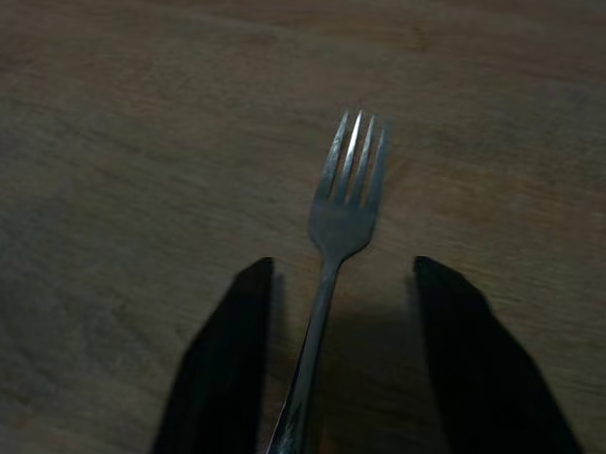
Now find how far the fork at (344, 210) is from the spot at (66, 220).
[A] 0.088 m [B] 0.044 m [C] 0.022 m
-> A
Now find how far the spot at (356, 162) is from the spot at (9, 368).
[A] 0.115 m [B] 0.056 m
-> A
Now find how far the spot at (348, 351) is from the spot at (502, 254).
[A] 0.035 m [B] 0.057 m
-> B
